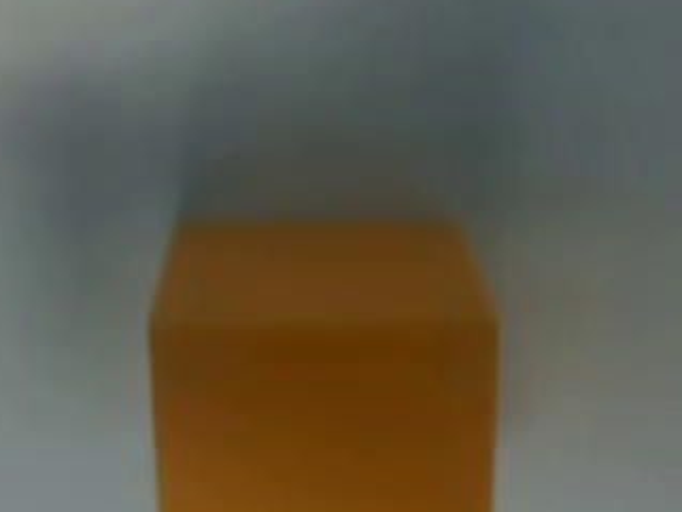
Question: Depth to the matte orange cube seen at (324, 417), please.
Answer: 5.8 inches.

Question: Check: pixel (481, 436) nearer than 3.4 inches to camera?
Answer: No.

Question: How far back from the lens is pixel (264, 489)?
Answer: 5.9 inches.

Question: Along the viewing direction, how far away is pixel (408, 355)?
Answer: 5.7 inches.

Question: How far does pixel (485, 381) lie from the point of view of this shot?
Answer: 5.8 inches.

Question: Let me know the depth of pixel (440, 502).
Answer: 5.9 inches.

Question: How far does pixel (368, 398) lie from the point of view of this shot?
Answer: 5.8 inches.

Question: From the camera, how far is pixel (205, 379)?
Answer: 5.7 inches.

